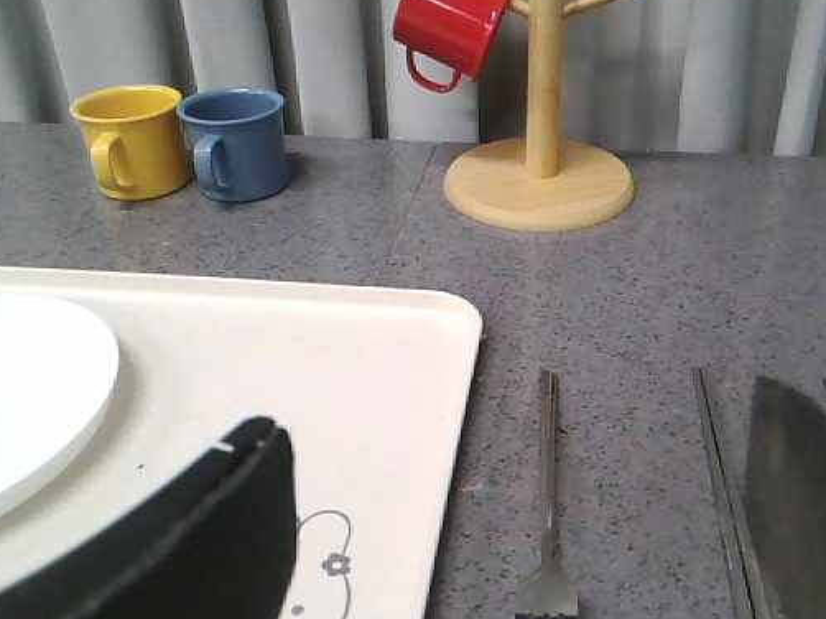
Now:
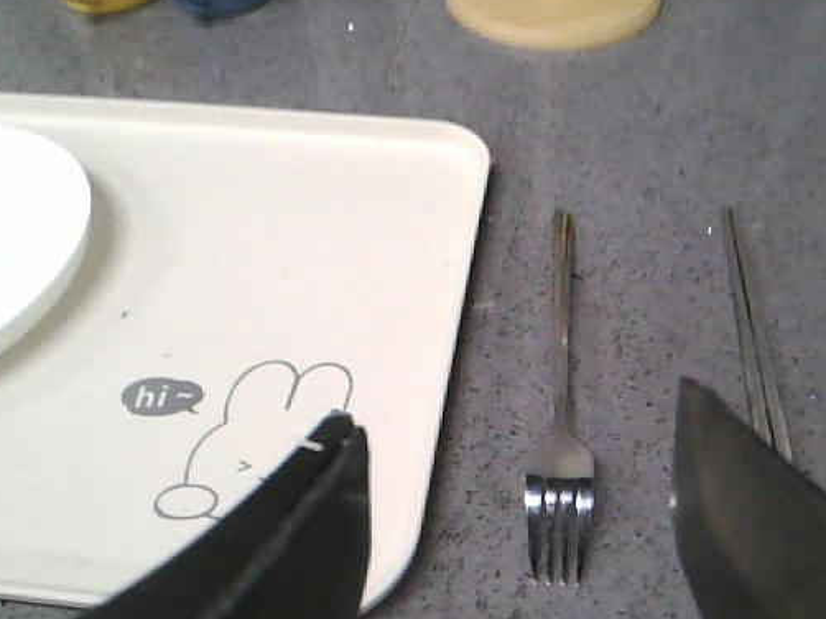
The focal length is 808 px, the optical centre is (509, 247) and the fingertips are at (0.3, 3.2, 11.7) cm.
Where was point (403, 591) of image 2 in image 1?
out of view
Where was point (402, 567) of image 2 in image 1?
out of view
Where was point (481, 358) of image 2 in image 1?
[472, 505]
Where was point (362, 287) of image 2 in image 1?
[362, 440]
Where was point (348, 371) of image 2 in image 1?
[347, 517]
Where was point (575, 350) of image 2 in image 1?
[560, 498]
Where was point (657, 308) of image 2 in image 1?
[636, 459]
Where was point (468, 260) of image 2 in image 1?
[461, 415]
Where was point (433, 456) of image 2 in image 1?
[427, 594]
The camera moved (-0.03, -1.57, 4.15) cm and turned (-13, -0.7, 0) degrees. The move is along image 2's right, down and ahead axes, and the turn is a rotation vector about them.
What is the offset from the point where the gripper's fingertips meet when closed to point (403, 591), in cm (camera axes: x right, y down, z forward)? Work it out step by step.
Same point in image 1: out of view, so can't triangulate
Depth ≈ 26.8 cm
Right of the camera = (x - centre x) * depth / focal length = (403 - 509) * 26.8 / 808 = -3.5 cm
Down from the camera = (y - centre y) * depth / focal length = (591 - 247) * 26.8 / 808 = 11.4 cm
From the fingertips = (right, down, depth) - fingertips = (-3.5, 11.4, 26.8) - (0.3, 3.2, 11.7) = (-3.8, 8.2, 15.1) cm
Would the fingertips close on that exact spot? no
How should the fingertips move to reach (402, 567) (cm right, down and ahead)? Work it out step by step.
Same point in image 1: out of view, so can't triangulate
Depth ≈ 25.9 cm
Right of the camera ≈ -3.4 cm
Down from the camera ≈ 10.1 cm
From the fingertips = (right, down, depth) - fingertips = (-3.4, 10.1, 25.9) - (0.3, 3.2, 11.7) = (-3.7, 6.9, 14.2) cm
Would the fingertips close on that exact spot? no
